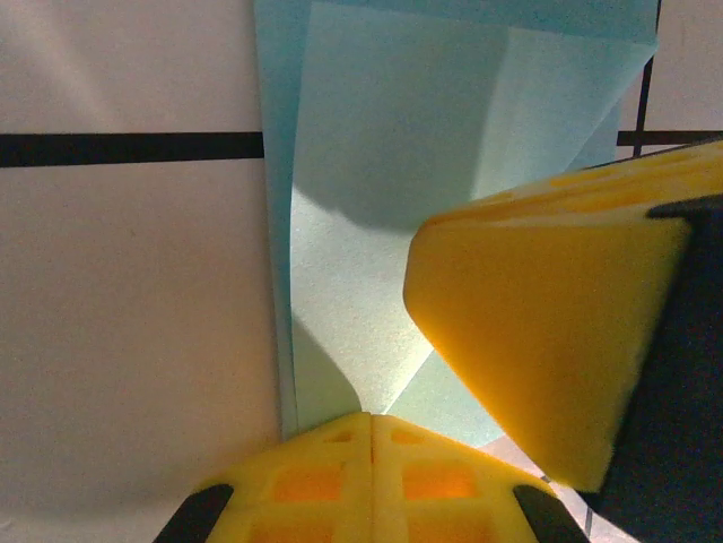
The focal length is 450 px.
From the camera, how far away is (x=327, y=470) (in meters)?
0.07

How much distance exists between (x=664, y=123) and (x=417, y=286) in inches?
4.25

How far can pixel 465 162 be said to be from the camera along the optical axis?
0.307 feet

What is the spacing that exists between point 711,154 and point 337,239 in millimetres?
60

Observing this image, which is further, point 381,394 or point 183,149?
point 381,394

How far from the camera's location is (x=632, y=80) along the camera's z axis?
11.7 centimetres

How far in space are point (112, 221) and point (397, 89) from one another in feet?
0.17

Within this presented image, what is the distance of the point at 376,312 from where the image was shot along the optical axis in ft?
0.29

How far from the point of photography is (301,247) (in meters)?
0.08

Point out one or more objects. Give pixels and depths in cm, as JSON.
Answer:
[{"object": "paper", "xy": [373, 170], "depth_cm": 8.2}]

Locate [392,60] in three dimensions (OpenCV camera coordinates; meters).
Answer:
(0.006, -0.038, 0.079)

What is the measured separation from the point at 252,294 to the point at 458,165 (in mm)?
50

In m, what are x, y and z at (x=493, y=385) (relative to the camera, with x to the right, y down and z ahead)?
(0.018, 0.015, 0.061)

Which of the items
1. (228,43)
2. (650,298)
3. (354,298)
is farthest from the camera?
(354,298)

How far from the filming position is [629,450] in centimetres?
4.8

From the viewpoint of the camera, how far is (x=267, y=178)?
0.07 meters

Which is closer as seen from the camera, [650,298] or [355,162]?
[650,298]

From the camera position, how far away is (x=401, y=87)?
8.2 cm
